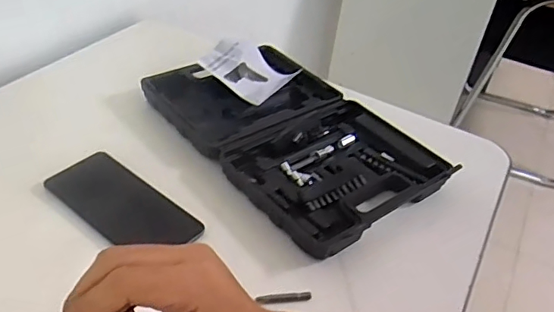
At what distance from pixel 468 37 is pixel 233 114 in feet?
2.945

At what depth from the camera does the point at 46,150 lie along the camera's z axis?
56.5 centimetres

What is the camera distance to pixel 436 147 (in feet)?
2.442

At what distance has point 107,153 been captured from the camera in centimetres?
58.1

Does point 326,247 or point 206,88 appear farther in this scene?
point 206,88

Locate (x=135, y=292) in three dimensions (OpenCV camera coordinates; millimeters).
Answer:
(-74, 71, 273)

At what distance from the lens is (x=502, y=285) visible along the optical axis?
4.805ft

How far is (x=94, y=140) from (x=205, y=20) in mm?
885

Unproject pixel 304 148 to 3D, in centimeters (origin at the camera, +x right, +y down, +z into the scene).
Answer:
(3.2, -0.9, 60.9)

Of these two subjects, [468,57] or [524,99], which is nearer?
[468,57]

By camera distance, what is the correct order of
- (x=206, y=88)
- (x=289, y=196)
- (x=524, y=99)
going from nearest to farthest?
(x=289, y=196)
(x=206, y=88)
(x=524, y=99)

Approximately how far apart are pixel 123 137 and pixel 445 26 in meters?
1.006

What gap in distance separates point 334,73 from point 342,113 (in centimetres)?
91.1

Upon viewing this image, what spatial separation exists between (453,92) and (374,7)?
311 mm

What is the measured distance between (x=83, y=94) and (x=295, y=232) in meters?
0.331

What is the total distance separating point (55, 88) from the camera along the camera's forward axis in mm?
640

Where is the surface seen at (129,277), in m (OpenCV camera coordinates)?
(-0.077, 0.064, 0.276)

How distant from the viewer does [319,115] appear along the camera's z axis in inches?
25.07

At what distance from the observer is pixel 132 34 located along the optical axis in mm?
764

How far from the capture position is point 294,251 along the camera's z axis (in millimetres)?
508

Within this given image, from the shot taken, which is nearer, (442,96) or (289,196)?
(289,196)

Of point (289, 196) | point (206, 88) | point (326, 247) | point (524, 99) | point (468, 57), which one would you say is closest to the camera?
point (326, 247)

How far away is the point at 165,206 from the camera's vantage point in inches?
20.82
